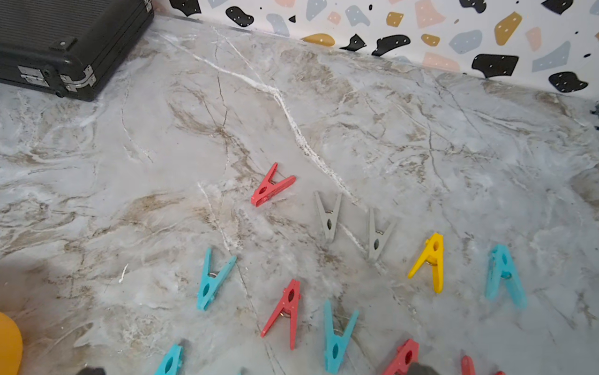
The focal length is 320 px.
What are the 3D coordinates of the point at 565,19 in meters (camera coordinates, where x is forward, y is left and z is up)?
(0.463, -0.335, 0.198)

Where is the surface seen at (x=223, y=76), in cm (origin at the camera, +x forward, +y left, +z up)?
(44.8, 11.1, 14.7)

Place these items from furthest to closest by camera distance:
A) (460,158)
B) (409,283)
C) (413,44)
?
(413,44), (460,158), (409,283)

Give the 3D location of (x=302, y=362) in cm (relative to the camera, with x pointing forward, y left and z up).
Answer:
(26.7, -0.1, -14.0)

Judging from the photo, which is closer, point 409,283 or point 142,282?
point 142,282

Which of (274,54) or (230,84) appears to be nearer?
(230,84)

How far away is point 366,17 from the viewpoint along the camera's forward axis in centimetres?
50.2

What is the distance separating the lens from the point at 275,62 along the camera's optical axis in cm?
47.4

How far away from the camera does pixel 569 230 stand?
1.227 ft

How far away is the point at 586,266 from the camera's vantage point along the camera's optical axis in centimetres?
35.3

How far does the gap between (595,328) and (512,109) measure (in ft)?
0.87

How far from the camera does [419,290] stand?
1.037 feet

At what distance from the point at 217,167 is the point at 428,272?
24.6cm

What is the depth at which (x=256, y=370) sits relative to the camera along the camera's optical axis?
0.846ft

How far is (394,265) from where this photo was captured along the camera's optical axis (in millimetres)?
326

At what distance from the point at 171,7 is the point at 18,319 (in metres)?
0.50

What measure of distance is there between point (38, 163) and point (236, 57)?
0.966 ft

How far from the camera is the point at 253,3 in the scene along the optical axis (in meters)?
0.52

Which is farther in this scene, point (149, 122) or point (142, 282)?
point (149, 122)

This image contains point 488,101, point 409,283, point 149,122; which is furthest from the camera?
point 488,101

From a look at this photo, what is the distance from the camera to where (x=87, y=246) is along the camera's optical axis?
11.51 inches

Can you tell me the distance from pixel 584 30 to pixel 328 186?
0.39m

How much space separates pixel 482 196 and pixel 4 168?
550 mm
